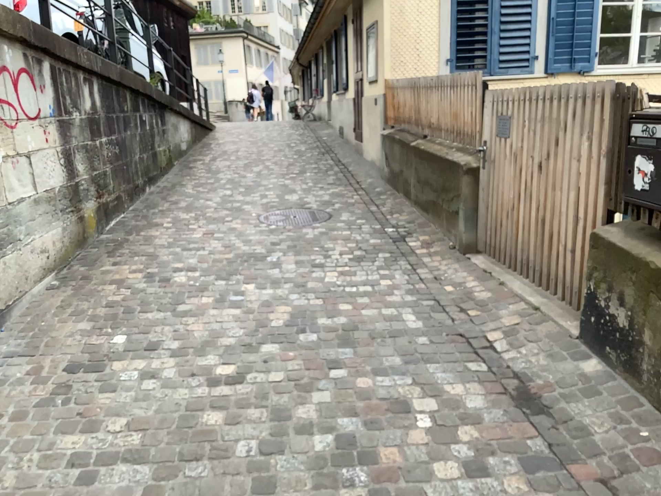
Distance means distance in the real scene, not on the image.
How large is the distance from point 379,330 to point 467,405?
82 cm

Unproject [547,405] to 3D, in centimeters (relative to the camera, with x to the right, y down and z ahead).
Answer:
(96, 68, 238)

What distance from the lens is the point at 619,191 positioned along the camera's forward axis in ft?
8.20

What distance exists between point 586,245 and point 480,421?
3.65 ft

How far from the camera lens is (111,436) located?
2197mm

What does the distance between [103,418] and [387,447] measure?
1.18 meters

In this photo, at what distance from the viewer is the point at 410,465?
2049mm

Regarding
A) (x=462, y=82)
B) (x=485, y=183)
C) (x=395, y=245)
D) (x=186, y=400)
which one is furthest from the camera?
(x=395, y=245)

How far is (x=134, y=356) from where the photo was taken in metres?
2.82

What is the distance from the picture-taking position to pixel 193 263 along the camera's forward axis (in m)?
4.22

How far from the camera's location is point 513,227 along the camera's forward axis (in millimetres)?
3648

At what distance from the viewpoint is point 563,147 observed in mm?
2986

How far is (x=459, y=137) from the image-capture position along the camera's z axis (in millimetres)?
4523

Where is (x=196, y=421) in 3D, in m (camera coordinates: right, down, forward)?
(-0.53, 0.71, 2.30)

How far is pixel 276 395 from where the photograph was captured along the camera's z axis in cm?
249

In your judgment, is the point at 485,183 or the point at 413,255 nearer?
the point at 485,183

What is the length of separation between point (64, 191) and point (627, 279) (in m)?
3.77

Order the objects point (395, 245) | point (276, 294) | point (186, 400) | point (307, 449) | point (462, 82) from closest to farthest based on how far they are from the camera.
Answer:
point (307, 449)
point (186, 400)
point (276, 294)
point (462, 82)
point (395, 245)

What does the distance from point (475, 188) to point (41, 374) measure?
3.05 meters

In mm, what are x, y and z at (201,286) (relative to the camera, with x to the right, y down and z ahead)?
(-838, 261, 3764)

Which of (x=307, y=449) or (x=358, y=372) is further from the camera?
(x=358, y=372)

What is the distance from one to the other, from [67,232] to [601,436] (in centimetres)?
373

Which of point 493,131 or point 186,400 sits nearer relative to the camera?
point 186,400
